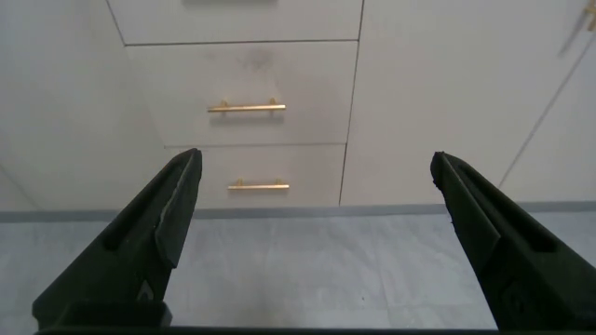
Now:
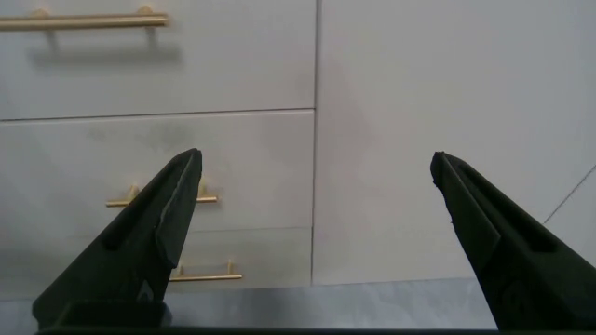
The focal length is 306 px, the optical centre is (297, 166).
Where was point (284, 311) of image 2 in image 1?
[315, 233]
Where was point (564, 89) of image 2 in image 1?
[523, 31]
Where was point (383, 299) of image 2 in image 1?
[395, 225]
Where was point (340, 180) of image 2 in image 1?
[370, 102]
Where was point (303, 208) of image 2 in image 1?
[341, 128]
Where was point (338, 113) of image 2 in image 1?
[374, 44]
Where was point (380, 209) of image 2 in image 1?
[397, 132]
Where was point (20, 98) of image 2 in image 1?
[175, 25]
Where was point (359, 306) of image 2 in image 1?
[376, 230]
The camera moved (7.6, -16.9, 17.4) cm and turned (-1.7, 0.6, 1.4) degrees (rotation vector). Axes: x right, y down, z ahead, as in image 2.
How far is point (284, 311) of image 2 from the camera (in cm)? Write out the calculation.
Same point in image 1: (315, 233)
Lens distortion: small
Without the rotation = (315, 233) rotated by (1.7, -0.6, -1.4) degrees = (313, 223)
Shift in y = 223 - 311 = -88 px
Pixels from centre = 223 - 166 = 57 px
Depth = (focal length × move down - pixels from centre × move ahead) / shift = (306 × (-16.9) - 57 × 17.4) / (-88) = (-5171.4 - 991.8) / (-88) = -6163.2 / (-88) = 70.0 cm
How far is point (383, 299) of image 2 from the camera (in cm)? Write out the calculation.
Same point in image 1: (395, 225)
Lens distortion: small
Without the rotation = (395, 225) rotated by (1.7, -0.6, -1.4) degrees = (392, 213)
Shift in y = 213 - 299 = -86 px
Pixels from centre = 213 - 166 = 47 px
Depth = (focal length × move down - pixels from centre × move ahead) / shift = (306 × (-16.9) - 47 × 17.4) / (-86) = (-5171.4 - 817.8) / (-86) = -5989.2 / (-86) = 69.6 cm
